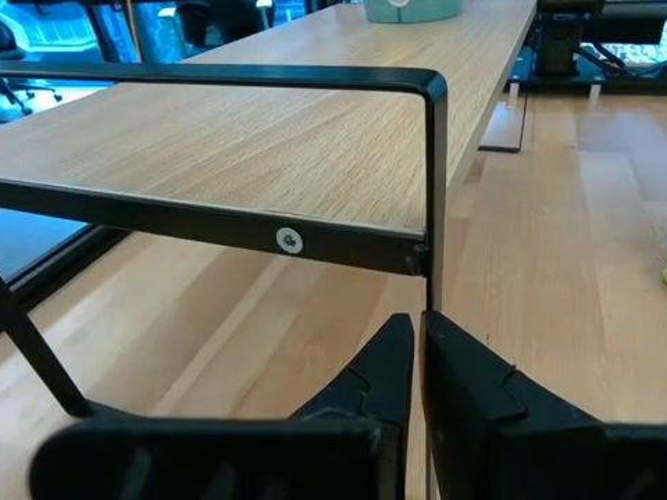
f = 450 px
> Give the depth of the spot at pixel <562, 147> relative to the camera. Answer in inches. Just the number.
18.4
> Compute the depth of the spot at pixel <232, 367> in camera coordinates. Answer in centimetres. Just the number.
27.1
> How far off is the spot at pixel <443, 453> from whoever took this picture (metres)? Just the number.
0.077
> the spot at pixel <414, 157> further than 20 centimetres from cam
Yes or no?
No.
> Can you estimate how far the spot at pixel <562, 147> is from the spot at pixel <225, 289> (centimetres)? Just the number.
37.8
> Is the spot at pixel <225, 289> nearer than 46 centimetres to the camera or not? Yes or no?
Yes.
